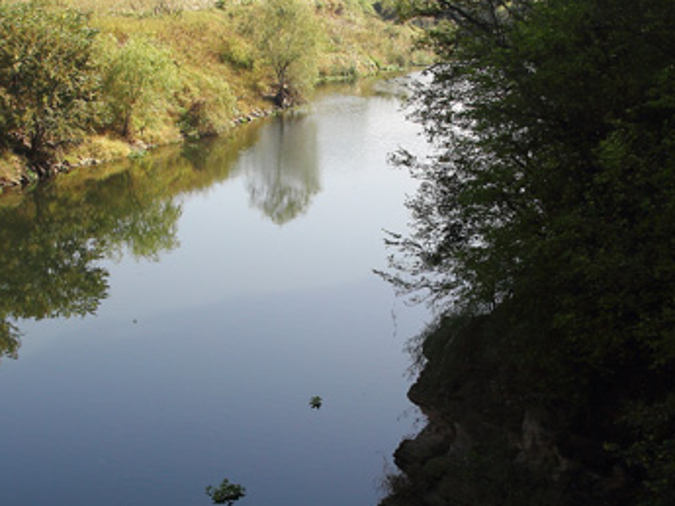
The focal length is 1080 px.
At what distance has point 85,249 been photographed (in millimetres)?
37020

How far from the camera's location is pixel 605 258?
14.0 m

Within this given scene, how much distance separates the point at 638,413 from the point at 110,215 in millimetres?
31341

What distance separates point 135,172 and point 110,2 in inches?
1265

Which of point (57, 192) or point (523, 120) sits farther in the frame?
point (57, 192)

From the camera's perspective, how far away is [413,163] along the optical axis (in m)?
23.7

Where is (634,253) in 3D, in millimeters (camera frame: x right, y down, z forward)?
(3943, 6, 14137)

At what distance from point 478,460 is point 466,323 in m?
4.51

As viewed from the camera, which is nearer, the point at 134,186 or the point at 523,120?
the point at 523,120

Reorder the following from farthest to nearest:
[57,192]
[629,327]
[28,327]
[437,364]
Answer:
[57,192] > [28,327] > [437,364] > [629,327]

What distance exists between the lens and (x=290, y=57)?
234ft

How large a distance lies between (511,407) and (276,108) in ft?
185

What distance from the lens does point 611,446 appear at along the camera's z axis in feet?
44.1

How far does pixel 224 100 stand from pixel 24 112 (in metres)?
18.6

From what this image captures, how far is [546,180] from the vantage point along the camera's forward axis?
16134 mm

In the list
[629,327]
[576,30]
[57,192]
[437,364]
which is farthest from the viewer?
[57,192]

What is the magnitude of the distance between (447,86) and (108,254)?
17.7 meters

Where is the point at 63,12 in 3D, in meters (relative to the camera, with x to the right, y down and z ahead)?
(-13.00, -11.40, 52.43)

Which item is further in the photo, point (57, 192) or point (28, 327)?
point (57, 192)

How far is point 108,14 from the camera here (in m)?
70.3

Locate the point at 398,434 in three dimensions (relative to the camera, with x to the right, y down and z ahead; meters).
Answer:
(1.24, 3.68, 21.53)

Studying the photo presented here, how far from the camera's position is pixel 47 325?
29030 mm

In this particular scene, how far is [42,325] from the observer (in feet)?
95.4
